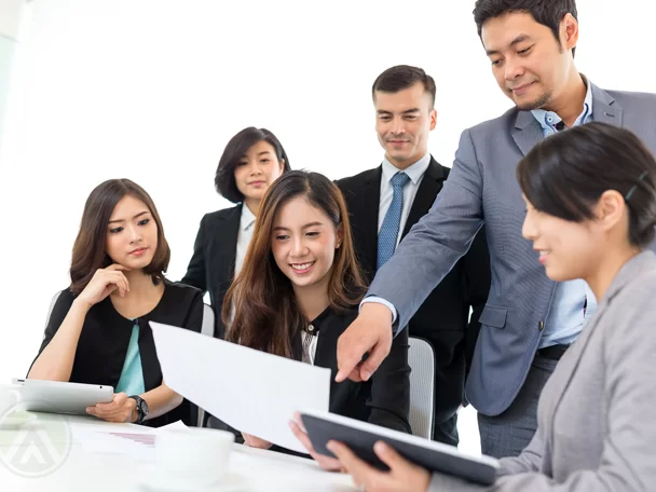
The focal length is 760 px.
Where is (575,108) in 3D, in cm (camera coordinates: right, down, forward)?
(66, -37, 202)

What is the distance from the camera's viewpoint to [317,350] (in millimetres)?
2143

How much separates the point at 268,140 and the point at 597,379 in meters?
2.51

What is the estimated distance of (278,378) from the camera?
1305mm

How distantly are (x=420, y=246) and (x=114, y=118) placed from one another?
3712mm

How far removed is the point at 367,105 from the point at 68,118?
202cm

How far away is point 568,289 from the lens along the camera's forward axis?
188 cm

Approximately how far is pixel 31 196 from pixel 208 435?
168 inches

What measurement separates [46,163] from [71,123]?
315 mm

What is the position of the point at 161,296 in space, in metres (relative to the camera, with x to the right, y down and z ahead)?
(-0.58, 0.17, 2.62)

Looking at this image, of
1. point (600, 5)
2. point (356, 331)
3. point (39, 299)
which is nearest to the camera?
point (356, 331)

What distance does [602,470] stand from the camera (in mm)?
962

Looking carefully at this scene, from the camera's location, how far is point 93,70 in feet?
16.9

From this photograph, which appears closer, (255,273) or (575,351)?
(575,351)

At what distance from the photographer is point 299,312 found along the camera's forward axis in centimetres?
228

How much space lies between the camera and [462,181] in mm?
2072

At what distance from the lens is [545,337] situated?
1.89m

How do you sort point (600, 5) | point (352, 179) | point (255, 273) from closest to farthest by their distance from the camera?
point (255, 273), point (352, 179), point (600, 5)

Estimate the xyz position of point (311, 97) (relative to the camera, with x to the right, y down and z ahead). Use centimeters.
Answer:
(-11, -97, 493)

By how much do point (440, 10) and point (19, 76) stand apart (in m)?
2.72

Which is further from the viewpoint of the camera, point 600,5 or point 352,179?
point 600,5

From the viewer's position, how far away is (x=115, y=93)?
5.13 meters

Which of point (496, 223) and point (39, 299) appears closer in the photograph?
point (496, 223)
